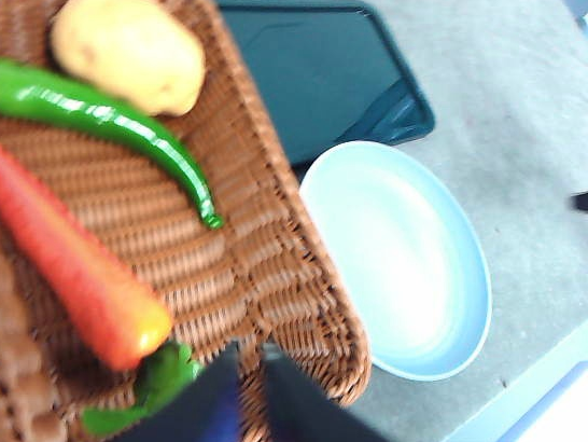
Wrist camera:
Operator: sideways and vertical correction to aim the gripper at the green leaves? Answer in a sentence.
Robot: I'd say 4.9 cm left and 6.7 cm down.
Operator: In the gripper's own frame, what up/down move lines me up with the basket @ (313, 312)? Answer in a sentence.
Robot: Move the gripper 6.4 cm down.
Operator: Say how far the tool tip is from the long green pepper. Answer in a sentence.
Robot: It's 22.0 cm.
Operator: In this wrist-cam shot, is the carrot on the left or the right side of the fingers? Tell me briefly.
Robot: Left for the carrot.
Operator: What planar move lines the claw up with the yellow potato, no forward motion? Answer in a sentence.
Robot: Shift 7.2 cm left and 8.2 cm up.
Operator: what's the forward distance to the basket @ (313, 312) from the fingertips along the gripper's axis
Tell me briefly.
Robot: Around 16.1 cm forward.
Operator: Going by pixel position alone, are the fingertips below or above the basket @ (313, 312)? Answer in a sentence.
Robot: In the photo, the fingertips are below the basket @ (313, 312).
